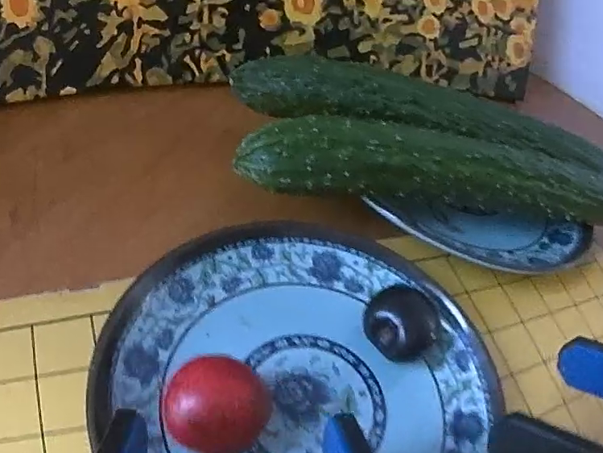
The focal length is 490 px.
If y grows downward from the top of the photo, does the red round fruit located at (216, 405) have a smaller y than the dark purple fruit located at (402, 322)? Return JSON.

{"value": "no"}

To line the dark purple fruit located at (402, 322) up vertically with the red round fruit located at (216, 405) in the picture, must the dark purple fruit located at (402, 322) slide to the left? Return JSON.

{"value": "yes"}

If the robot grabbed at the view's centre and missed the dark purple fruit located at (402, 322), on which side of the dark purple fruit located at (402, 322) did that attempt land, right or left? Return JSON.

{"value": "left"}

